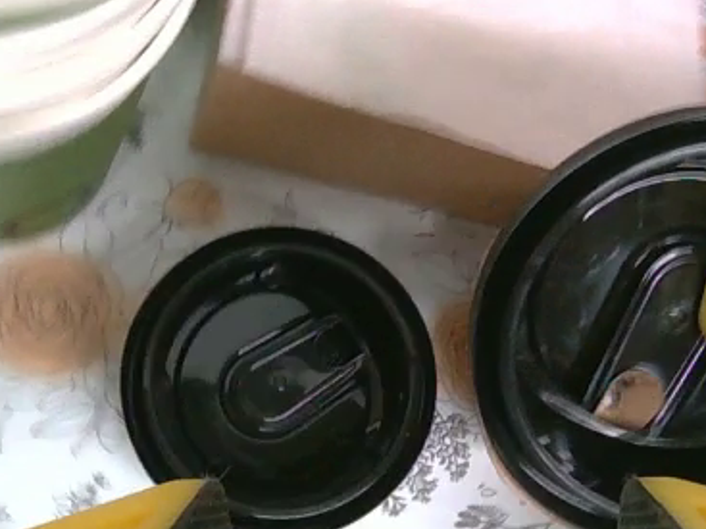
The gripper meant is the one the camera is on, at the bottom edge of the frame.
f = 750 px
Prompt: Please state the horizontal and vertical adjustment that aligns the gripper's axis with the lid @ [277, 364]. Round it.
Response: The gripper should go 0.04 m to the left and 0.06 m down.

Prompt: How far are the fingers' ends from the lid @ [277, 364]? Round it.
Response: I'd put it at 0.14 m.

